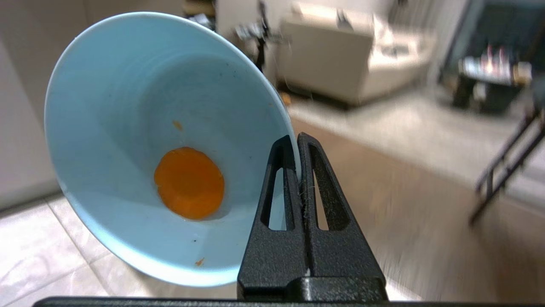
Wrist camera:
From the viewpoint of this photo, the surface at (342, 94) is two hundred twenty-three centimetres away.
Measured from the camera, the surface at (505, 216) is one hundred fifty centimetres away.
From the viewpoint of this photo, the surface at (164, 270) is fourteen centimetres away.
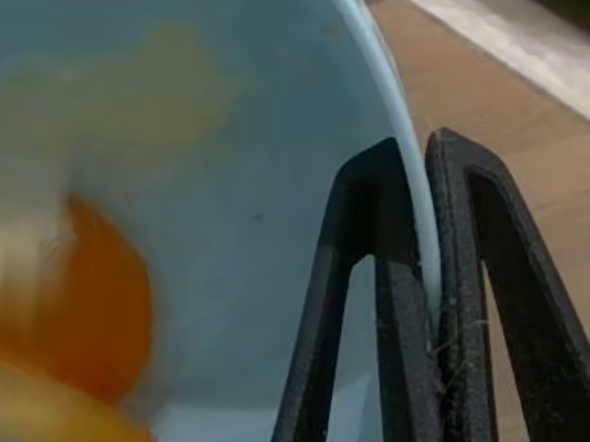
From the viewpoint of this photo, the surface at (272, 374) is fifteen centimetres away.
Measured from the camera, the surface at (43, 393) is sixteen centimetres away.
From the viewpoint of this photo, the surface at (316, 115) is fourteen centimetres away.
